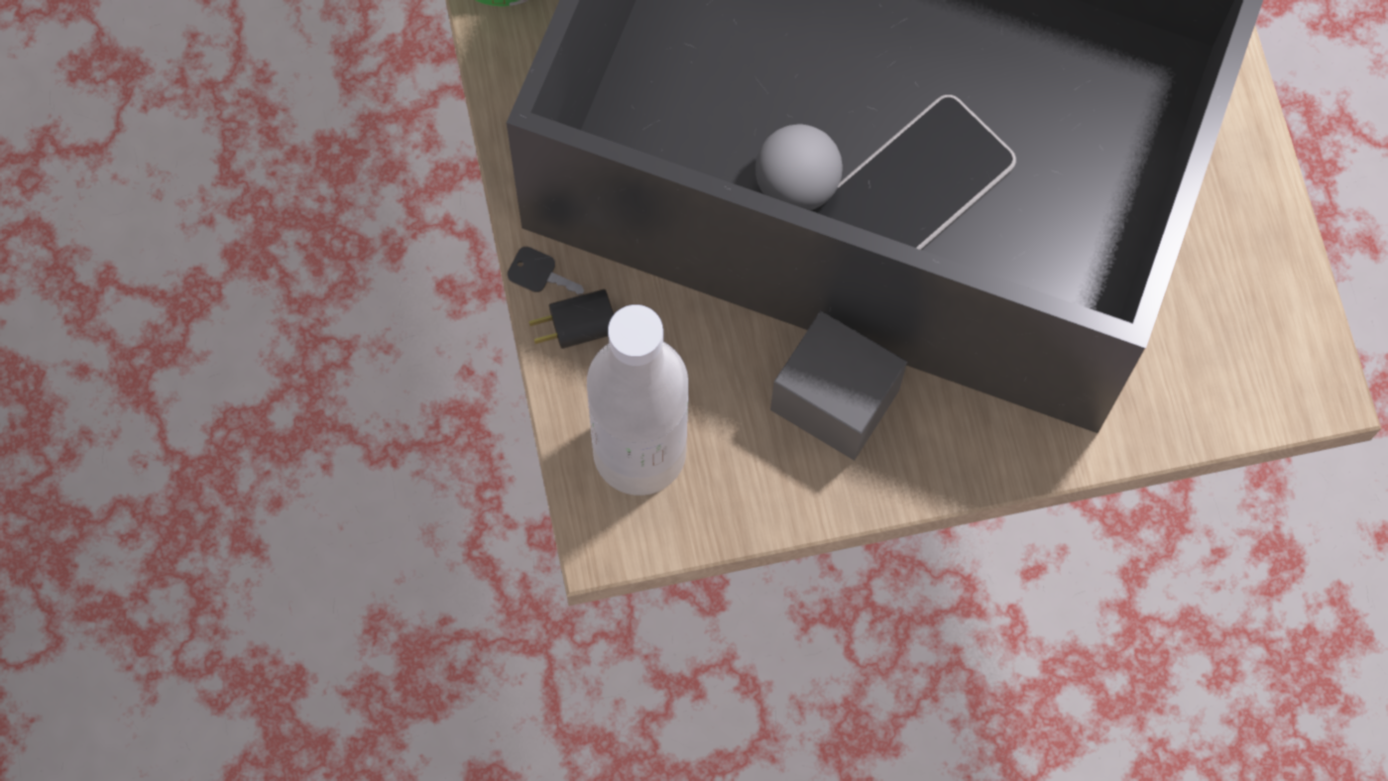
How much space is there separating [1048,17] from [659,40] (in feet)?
0.87

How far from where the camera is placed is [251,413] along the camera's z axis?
255.6 cm

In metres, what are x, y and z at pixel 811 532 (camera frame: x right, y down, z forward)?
(0.075, 0.090, 1.605)

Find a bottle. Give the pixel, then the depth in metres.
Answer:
[637, 405], 1.460 metres

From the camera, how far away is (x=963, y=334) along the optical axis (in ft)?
5.09

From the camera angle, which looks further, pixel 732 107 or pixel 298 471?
pixel 298 471

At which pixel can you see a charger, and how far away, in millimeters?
[578, 319], 1626 millimeters

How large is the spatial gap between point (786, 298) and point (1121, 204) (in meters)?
0.24

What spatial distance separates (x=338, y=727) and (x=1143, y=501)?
831 millimetres

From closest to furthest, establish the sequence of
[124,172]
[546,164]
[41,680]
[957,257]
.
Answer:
[546,164] < [957,257] < [41,680] < [124,172]

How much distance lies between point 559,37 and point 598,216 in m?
0.13

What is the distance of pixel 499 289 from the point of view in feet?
8.53

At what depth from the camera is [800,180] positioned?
1622 millimetres

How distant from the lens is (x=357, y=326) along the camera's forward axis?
8.485ft

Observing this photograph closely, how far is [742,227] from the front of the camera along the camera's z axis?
1522 millimetres

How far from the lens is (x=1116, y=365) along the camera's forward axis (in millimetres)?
1507

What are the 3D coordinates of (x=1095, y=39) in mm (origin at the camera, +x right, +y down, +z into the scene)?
(272, -238, 1711)

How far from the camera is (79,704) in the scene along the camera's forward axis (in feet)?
8.08
